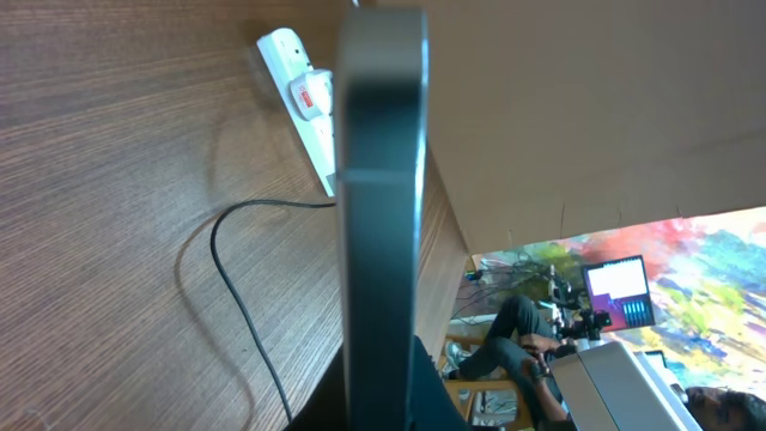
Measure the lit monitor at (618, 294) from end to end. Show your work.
Actual size: about 42.2 cm
Edges: (611, 260), (625, 328)
Size in pixels = sqrt((625 - 611)^2 + (328 - 260)^2) = 69 px
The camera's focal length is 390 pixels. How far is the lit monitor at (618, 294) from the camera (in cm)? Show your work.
Distance from the camera = focal length * actual size / size in pixels = 390 * 42.2 / 69 = 238.5 cm
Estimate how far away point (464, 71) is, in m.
0.742
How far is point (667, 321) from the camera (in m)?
2.434
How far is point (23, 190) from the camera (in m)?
0.232
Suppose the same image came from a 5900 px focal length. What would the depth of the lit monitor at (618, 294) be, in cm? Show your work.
Distance from the camera = focal length * actual size / size in pixels = 5900 * 42.2 / 69 = 3608.4 cm
